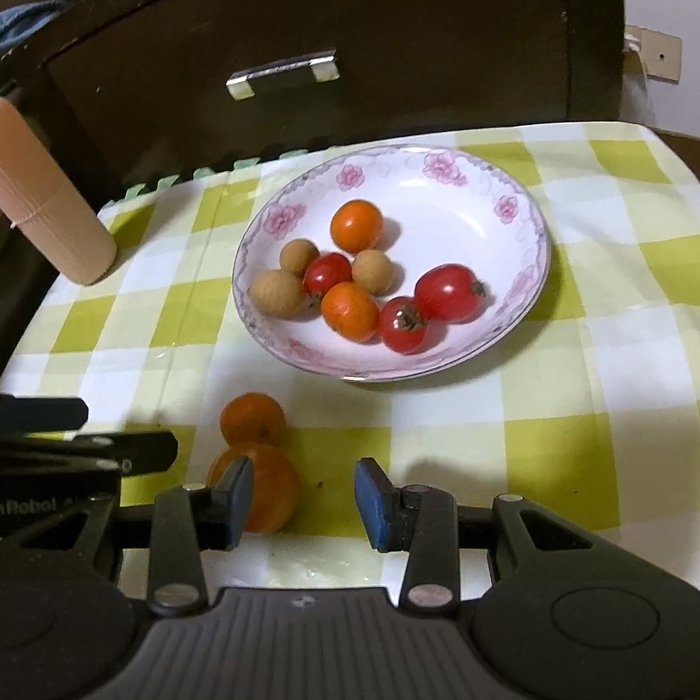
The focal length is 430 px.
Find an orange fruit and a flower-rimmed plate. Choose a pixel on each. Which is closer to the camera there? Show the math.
Orange fruit: pixel (252, 416), depth ≈ 20.9 cm
Flower-rimmed plate: pixel (448, 206), depth ≈ 25.7 cm
Compare the depths: 20.9 < 25.7
Closer: orange fruit
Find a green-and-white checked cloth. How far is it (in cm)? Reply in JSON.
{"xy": [618, 408], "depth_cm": 17.1}
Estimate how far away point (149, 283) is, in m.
0.327
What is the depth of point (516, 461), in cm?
18.1
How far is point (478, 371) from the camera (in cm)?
20.9
